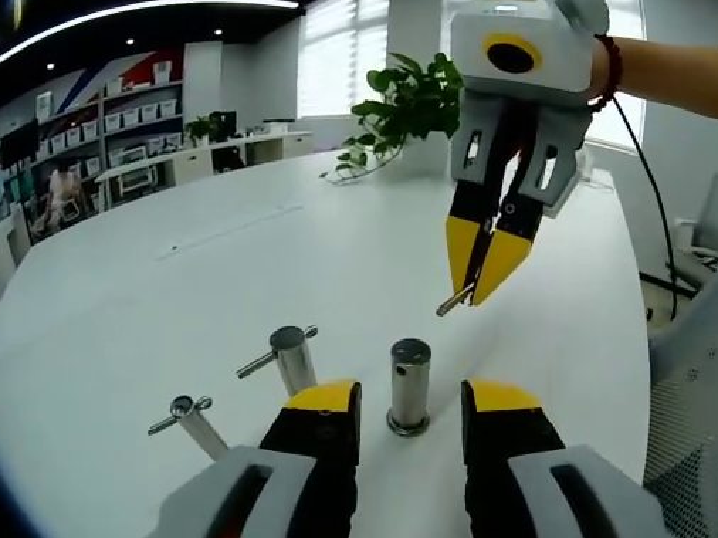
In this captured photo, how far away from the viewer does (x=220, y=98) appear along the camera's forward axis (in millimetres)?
4205

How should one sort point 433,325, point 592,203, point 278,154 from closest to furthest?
point 433,325 → point 592,203 → point 278,154

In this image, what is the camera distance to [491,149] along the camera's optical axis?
0.491ft

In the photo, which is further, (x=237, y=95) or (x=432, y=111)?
(x=237, y=95)

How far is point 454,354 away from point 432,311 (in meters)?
0.06

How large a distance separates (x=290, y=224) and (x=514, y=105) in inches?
15.69

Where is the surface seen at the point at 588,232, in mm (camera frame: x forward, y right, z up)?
(428, 413, 63)

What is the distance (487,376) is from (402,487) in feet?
0.34

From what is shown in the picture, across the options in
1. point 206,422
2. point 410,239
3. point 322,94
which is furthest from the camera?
point 322,94

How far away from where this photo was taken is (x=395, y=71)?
69.0cm

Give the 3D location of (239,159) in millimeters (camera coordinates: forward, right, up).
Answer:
(3518, -1606, 1375)

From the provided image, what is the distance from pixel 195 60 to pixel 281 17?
160.5cm

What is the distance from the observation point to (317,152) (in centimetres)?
366.8

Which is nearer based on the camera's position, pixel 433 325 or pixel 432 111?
pixel 433 325

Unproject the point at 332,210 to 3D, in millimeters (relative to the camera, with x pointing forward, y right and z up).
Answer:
(533, -48, 104)

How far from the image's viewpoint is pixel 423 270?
337 millimetres

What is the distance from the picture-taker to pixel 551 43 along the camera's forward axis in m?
0.08

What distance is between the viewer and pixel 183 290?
31.4 centimetres

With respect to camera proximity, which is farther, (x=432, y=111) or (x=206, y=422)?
(x=432, y=111)

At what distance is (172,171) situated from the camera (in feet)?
7.79

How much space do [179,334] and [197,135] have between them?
327.0 centimetres

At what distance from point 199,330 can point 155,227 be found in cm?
40.2

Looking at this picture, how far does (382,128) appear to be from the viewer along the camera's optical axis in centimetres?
73.5
